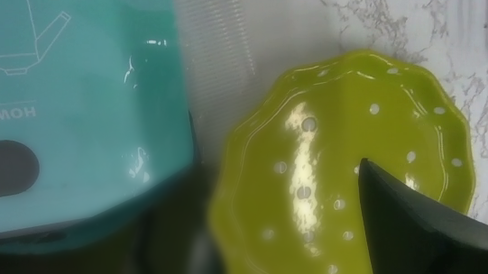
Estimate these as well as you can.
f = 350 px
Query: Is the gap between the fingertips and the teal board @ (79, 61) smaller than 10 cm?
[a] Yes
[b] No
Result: b
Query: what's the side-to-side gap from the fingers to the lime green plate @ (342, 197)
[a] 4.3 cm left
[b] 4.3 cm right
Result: b
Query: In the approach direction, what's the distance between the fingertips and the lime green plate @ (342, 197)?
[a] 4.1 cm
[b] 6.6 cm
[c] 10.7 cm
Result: a
